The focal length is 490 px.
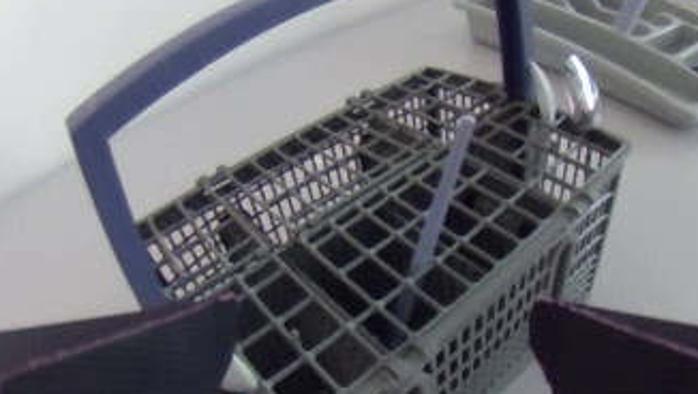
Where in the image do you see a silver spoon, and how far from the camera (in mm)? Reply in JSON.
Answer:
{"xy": [583, 99], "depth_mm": 209}

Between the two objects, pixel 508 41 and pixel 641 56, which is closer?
pixel 508 41

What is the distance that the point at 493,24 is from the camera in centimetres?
56.5

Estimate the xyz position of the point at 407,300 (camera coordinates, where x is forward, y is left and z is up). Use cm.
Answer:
(16.8, -2.1, -3.7)

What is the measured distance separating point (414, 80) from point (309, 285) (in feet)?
0.558

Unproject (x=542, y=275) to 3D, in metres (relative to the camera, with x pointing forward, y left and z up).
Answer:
(0.202, -0.086, -0.035)

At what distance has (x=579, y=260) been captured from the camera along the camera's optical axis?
0.750 feet

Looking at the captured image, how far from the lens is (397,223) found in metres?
0.204

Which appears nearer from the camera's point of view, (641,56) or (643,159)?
(643,159)

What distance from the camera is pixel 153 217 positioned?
0.752ft

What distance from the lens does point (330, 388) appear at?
0.146 m

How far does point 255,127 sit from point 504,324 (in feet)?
1.310

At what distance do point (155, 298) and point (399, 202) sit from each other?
0.107 meters

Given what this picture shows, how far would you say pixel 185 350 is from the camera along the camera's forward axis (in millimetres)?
82

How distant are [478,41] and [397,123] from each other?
42.5 cm

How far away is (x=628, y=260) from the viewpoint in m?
0.300

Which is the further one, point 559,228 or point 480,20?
point 480,20

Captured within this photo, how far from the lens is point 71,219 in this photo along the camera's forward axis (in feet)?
1.504
